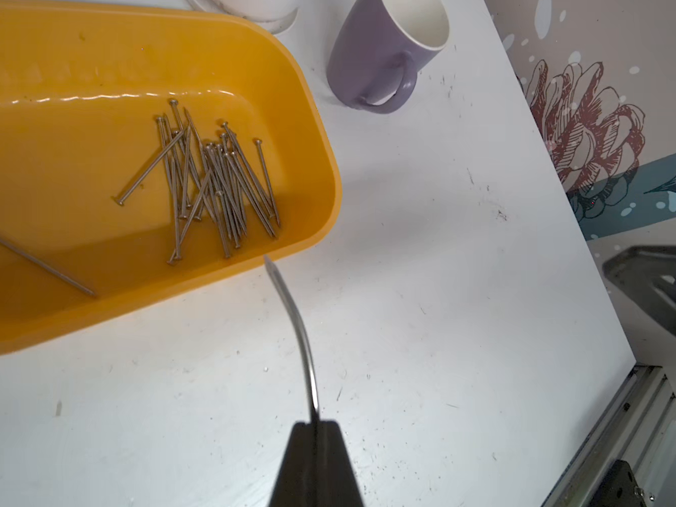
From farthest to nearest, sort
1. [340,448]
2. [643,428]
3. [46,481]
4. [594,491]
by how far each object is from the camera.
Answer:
[643,428] > [594,491] > [46,481] > [340,448]

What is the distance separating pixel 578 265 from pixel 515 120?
9.03 inches

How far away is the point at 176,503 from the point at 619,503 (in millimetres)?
510

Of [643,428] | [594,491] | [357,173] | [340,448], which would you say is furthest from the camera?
[643,428]

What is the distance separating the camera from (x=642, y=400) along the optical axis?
545 millimetres

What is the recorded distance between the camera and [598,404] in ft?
1.575

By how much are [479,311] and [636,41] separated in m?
0.460

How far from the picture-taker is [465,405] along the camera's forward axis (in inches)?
13.95

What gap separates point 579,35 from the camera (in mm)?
556

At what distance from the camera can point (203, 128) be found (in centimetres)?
26.8

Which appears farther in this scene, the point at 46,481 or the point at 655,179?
the point at 655,179

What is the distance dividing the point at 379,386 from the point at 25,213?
28.5 centimetres

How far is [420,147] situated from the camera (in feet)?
1.341

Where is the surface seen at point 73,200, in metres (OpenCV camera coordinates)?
(-0.173, -0.033, 0.213)

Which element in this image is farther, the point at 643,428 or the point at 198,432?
the point at 643,428

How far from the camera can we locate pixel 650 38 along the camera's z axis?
0.498 m

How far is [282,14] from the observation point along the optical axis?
0.292 metres

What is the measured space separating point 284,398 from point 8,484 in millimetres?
159

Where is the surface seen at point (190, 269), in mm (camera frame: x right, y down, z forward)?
(-107, 11, 242)

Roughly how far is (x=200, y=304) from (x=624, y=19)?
0.687 m

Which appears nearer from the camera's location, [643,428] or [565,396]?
[565,396]

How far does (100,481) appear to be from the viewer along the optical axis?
19.5 cm

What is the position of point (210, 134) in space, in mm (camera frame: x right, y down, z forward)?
(-105, -91, 270)
